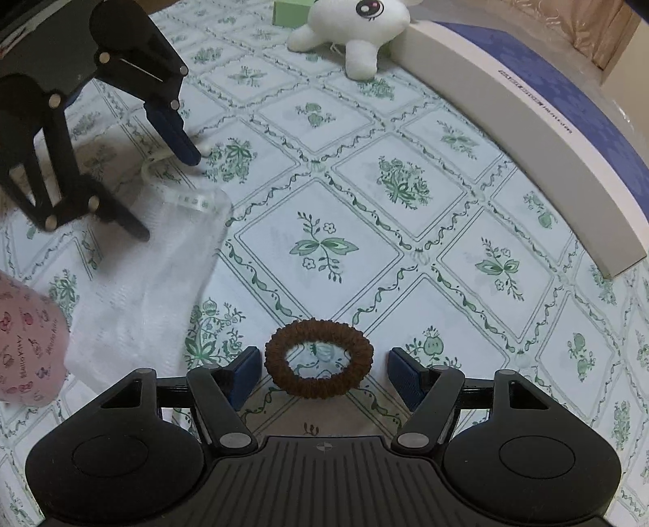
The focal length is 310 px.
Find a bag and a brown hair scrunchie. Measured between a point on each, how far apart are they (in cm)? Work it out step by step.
Bag: pixel (149, 292), depth ≈ 16.8 cm
Brown hair scrunchie: pixel (316, 389), depth ≈ 14.8 cm
Gap in the image plane ≈ 11.4 cm
Depth gap = 16.8 - 14.8 = 2.0 cm
Distance = √(gap in the image plane² + depth gap²) = √(11.4² + 2.0²) = 11.6 cm
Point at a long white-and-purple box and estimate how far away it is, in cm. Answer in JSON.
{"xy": [527, 121], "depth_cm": 20.0}
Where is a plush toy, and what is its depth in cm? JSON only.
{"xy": [357, 20], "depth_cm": 21.8}
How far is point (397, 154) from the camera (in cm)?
22.3
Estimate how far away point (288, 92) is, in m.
0.249
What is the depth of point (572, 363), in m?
0.161
